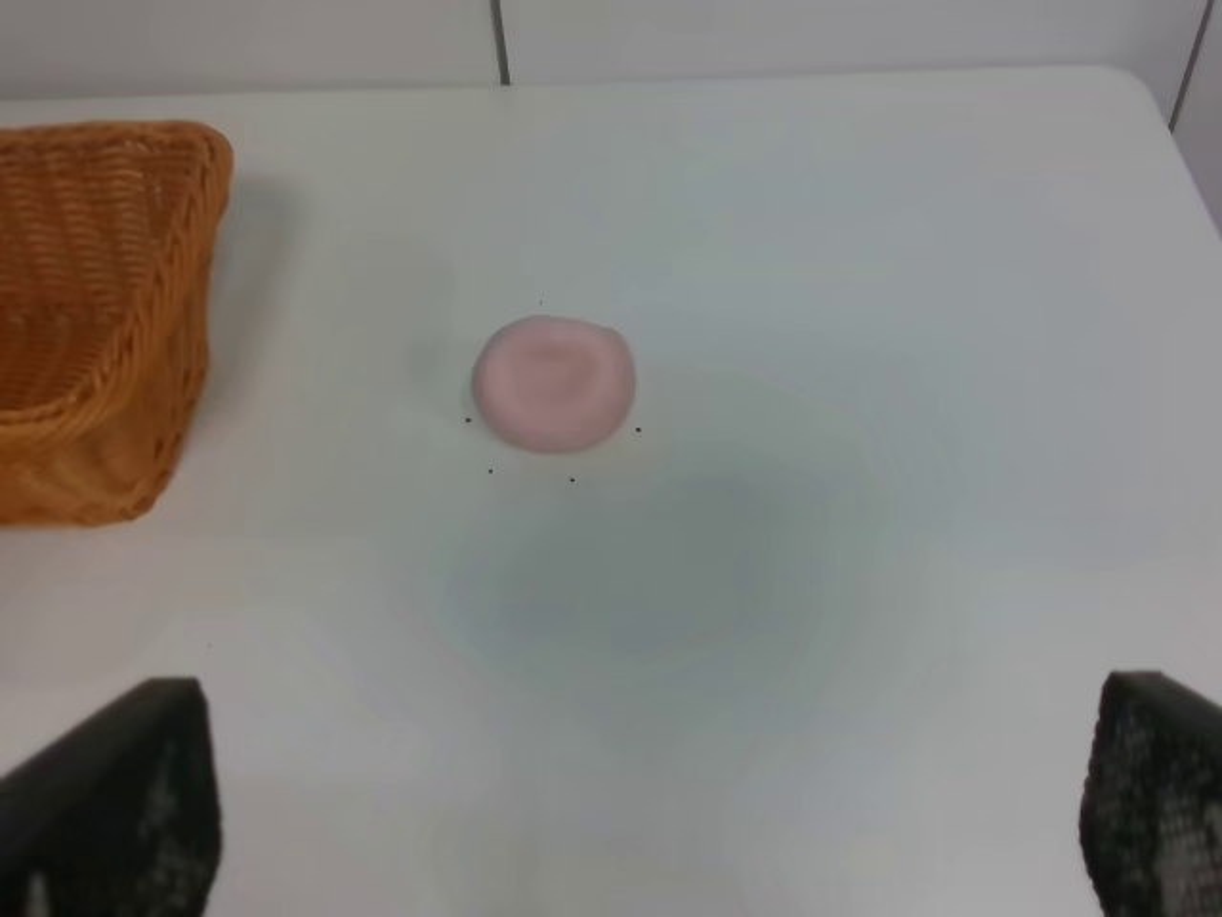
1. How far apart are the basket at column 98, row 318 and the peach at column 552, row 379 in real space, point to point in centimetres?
22.9 centimeters.
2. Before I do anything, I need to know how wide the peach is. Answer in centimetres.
7.0 centimeters.
